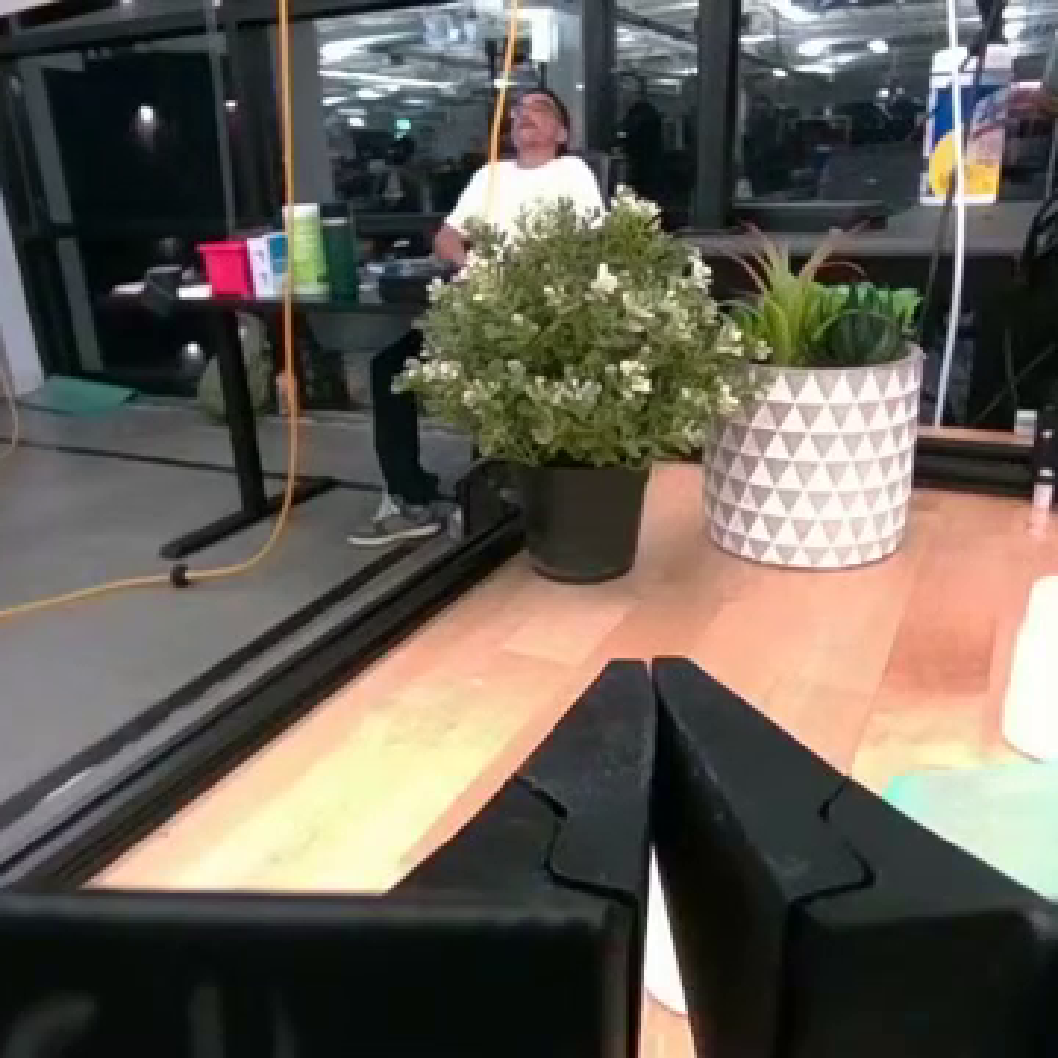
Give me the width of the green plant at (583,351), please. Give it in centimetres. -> Roughly 15.3 cm.
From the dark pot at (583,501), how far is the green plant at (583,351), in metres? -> Roughly 0.092 m.
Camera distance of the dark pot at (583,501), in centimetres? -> Roughly 53.8 cm.
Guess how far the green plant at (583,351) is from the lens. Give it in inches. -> Roughly 19.0 in.
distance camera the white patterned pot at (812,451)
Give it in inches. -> Roughly 21.5 in.
